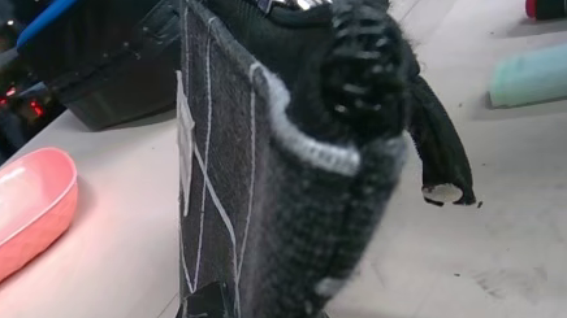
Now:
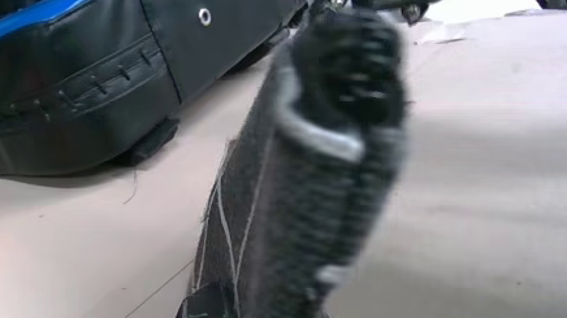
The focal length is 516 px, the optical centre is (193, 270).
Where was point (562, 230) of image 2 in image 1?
out of view
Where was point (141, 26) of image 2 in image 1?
out of view
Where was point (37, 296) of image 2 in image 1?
[171, 206]
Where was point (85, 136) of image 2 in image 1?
[174, 66]
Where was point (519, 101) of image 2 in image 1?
out of view
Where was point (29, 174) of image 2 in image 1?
[130, 119]
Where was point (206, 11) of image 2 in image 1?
out of view
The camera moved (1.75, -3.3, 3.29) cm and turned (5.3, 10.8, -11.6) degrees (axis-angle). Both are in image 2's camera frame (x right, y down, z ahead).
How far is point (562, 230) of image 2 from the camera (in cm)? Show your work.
In image 1: out of view, so can't triangulate
Depth by eye ≈ 22.4 cm
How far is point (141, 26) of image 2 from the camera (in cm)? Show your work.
In image 1: out of view, so can't triangulate
Depth by eye ≈ 36.9 cm
